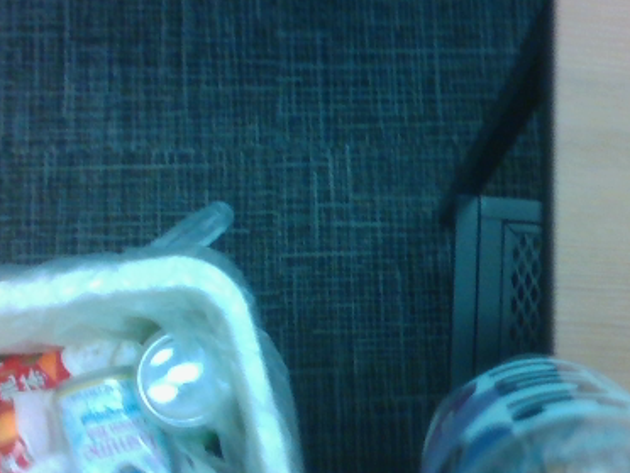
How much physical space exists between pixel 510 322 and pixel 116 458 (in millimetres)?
415

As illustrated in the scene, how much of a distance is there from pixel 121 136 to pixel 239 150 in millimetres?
113

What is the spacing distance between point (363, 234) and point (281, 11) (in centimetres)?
24.0

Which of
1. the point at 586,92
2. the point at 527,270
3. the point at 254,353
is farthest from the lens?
the point at 527,270

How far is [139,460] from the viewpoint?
603mm

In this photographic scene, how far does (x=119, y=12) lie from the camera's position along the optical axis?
102.4 cm

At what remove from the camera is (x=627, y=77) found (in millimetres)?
455

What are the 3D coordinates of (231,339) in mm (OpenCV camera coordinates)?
(-45, 56, 559)

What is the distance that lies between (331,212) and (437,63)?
0.186 m

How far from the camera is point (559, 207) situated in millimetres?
446

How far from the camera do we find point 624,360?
0.436 m

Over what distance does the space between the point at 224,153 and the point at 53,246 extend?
0.181m

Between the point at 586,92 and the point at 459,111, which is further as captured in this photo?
the point at 459,111

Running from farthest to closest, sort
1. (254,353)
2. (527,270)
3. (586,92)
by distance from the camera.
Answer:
(527,270) → (254,353) → (586,92)

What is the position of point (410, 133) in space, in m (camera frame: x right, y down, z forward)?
(0.094, -0.102, 1.005)

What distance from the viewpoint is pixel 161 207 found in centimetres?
99.2

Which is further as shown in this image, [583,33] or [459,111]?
[459,111]

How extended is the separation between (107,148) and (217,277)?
1.540 ft

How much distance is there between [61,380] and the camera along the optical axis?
2.080 feet

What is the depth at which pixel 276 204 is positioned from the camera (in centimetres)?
99.2

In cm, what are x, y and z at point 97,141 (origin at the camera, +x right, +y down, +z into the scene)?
(-20.7, -9.1, 100.3)

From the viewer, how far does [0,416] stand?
63.7 cm
